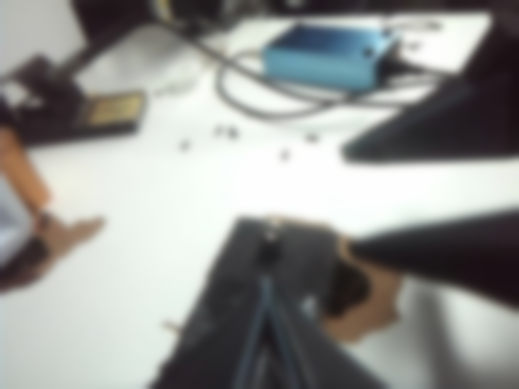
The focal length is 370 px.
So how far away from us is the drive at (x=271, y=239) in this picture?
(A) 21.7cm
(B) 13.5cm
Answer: A
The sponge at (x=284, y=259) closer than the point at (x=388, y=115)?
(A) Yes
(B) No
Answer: A
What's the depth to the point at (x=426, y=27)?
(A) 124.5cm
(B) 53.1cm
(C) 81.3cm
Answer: B
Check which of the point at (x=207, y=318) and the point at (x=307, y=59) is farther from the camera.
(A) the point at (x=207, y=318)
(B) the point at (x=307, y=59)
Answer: B
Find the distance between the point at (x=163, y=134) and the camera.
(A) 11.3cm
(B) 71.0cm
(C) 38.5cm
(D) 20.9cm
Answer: C
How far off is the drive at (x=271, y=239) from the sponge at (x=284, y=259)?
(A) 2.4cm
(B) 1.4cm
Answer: B
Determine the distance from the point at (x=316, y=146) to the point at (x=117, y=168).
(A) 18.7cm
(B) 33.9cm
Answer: A
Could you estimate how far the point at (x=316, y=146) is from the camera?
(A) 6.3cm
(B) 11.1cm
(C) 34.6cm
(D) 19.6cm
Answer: C
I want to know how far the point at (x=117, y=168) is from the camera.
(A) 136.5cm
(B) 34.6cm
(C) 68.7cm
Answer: B
